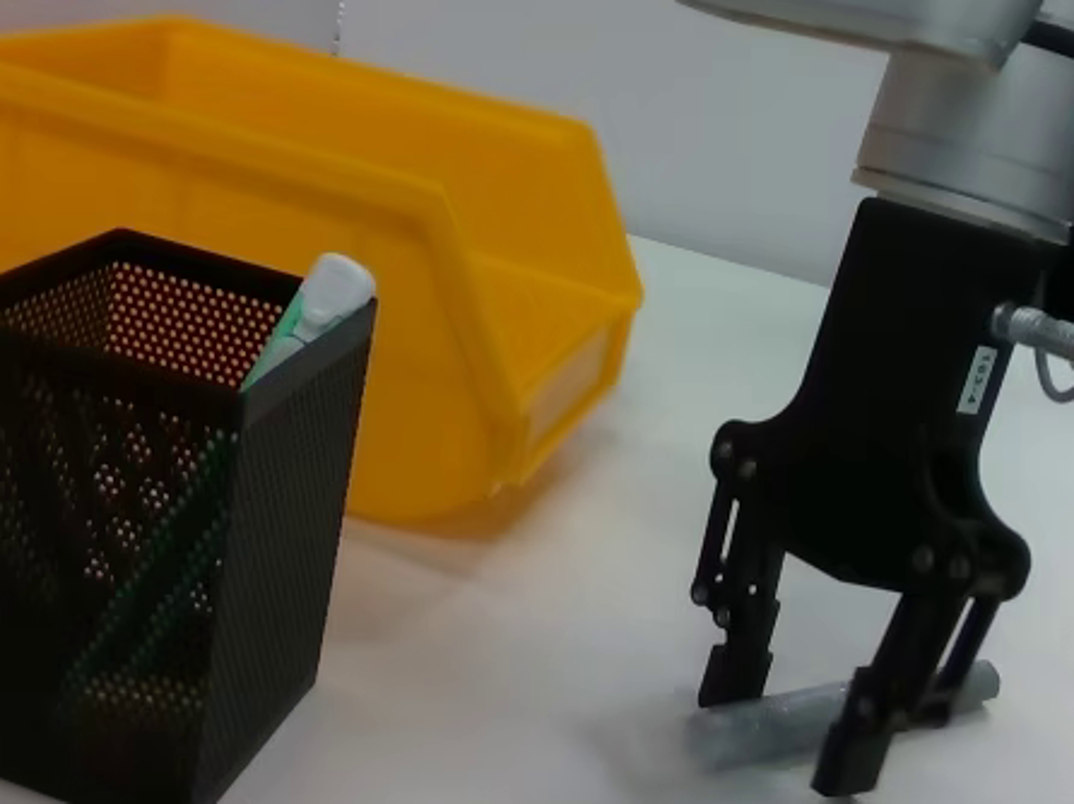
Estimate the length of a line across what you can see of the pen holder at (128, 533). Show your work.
Actual span: about 13.1 cm
Edges: (74, 802), (165, 242)
Span in the image = sqrt((165 - 74)^2 + (802 - 242)^2) = 567 px
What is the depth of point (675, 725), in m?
0.401
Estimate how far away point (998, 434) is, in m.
0.662
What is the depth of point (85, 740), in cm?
32.1
